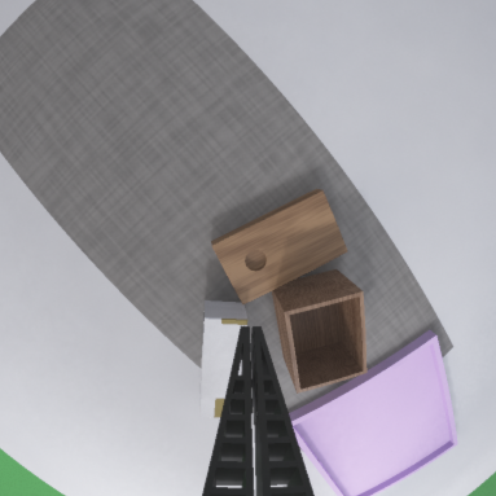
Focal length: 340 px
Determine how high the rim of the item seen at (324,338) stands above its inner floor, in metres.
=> 0.056
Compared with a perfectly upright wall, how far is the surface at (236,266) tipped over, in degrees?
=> 90
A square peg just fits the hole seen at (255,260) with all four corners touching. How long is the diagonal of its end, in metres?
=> 0.018
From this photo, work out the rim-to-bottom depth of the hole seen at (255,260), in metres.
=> 0.006
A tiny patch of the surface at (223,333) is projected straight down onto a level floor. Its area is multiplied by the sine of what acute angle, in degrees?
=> 90
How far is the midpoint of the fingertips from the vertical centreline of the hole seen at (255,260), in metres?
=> 0.024
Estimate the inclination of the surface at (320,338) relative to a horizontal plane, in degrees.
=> 1
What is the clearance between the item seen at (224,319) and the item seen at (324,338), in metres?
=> 0.027
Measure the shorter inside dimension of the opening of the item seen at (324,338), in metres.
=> 0.056
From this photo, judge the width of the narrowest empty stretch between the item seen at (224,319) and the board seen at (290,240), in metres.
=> 0.004
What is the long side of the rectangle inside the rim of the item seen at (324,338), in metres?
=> 0.072
